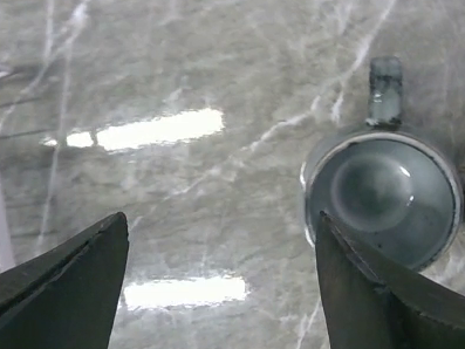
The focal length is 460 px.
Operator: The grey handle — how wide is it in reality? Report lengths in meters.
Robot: ~0.016m
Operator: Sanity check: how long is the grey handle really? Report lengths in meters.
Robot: ~0.040m
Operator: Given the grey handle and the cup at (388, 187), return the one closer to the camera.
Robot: the grey handle
